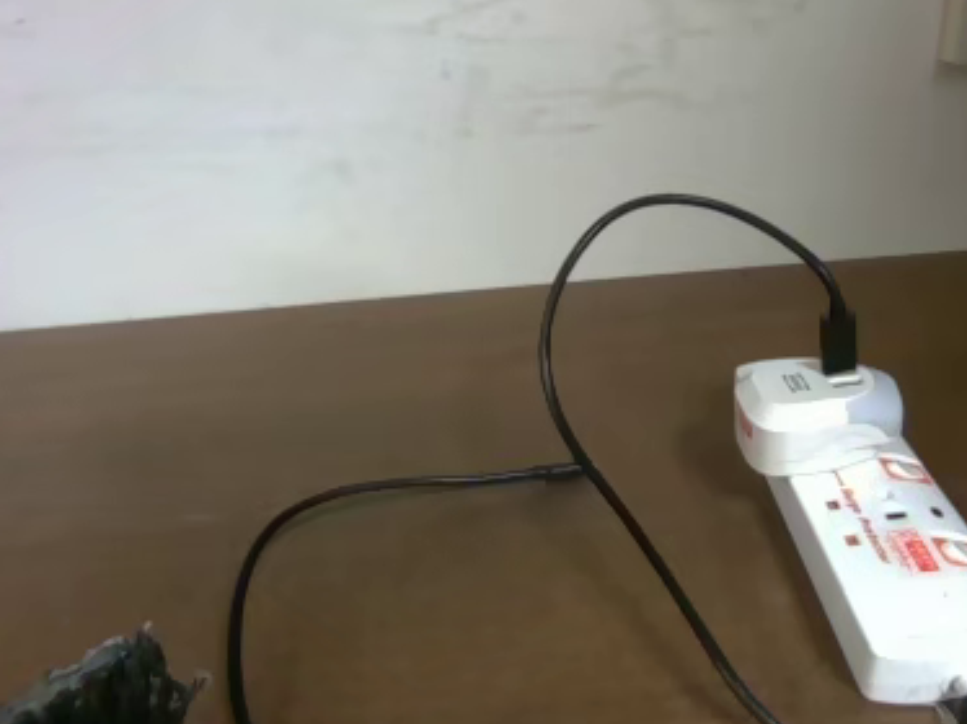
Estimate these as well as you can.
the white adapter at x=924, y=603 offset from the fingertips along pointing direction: 16.8 cm
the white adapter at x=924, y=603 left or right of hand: right
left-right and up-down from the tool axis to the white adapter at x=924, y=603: right 12.2 cm; down 12.7 cm
